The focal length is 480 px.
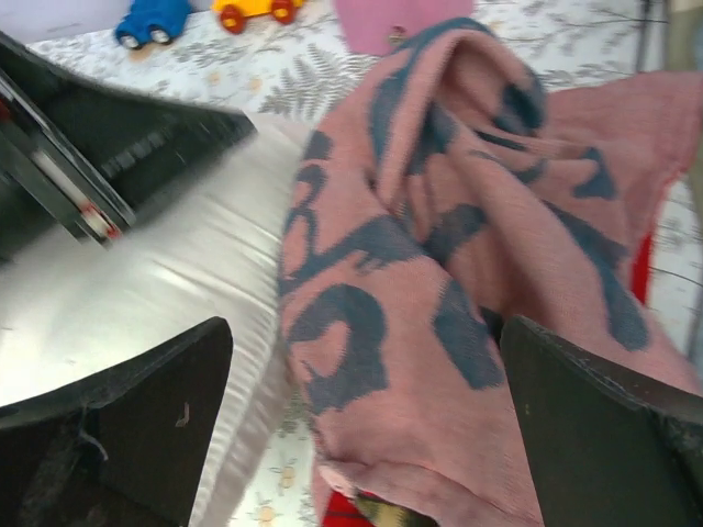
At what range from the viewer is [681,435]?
0.205 ft

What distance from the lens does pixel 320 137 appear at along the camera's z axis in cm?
28.1

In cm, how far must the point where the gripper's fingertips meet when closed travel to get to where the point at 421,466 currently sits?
11.9

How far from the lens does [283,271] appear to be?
0.951 feet

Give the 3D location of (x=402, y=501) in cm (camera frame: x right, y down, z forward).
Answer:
(2.6, 12.1, 23.8)

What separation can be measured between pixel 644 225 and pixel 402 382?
0.20 m

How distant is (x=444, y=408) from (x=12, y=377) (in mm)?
236

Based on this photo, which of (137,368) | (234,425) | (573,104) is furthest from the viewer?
(573,104)

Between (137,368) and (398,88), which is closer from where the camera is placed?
(137,368)

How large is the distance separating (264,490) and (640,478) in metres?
0.36

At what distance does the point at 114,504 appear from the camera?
8.4 centimetres

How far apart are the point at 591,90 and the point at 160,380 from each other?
0.38 meters

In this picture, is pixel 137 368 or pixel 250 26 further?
pixel 250 26

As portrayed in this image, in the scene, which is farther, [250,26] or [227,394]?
[250,26]

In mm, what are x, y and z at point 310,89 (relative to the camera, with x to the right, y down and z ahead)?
(-40, -172, 472)

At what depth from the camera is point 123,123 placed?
217mm

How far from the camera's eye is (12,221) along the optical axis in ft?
0.72

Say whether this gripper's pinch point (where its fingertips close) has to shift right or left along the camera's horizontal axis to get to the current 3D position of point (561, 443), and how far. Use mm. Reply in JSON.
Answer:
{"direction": "right", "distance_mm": 42}

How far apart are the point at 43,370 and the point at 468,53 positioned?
280 mm

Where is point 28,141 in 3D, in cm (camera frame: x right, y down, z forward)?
(-13.0, -4.9, 19.5)

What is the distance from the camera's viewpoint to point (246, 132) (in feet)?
0.80

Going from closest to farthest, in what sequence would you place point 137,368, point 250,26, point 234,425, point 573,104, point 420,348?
point 137,368
point 420,348
point 234,425
point 573,104
point 250,26

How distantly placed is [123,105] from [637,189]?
12.15 inches

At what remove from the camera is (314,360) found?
0.28 metres

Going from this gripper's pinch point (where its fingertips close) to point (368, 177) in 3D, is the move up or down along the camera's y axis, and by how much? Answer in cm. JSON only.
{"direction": "up", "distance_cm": 6.5}

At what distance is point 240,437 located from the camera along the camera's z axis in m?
0.27

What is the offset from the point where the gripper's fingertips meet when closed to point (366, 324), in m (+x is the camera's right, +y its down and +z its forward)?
(0.004, 0.013, 0.104)
